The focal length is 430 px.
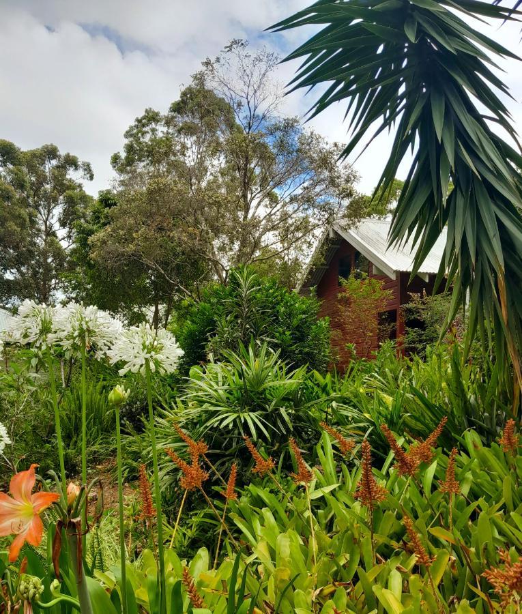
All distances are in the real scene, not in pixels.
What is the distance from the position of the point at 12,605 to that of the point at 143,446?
3.51 meters

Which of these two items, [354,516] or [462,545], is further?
[354,516]

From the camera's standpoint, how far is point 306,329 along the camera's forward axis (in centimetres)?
586

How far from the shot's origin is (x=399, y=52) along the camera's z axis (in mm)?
3703

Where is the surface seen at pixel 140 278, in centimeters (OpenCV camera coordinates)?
(-514, -121, 1838)

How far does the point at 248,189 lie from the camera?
50.0ft

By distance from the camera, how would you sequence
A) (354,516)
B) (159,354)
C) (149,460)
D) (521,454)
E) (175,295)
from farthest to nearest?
(175,295) → (149,460) → (521,454) → (354,516) → (159,354)

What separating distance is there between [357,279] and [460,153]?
11.3 metres

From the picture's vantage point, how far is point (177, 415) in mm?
4234

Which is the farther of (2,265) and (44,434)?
(2,265)

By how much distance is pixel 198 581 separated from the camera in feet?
4.80

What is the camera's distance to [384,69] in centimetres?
380

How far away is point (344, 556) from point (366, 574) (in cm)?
16

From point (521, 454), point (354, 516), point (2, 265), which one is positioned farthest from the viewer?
point (2, 265)

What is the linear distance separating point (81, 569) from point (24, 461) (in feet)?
16.6

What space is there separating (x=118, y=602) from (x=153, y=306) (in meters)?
21.5

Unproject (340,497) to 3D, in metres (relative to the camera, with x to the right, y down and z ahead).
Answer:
(0.39, 0.93, 2.10)

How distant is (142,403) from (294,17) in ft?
17.1

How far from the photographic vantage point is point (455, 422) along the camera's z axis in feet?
11.2

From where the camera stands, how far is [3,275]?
78.6 feet

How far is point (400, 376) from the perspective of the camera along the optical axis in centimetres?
473

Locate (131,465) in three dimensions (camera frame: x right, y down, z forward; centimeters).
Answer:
(-139, 170, 462)

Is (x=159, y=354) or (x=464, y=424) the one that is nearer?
(x=159, y=354)
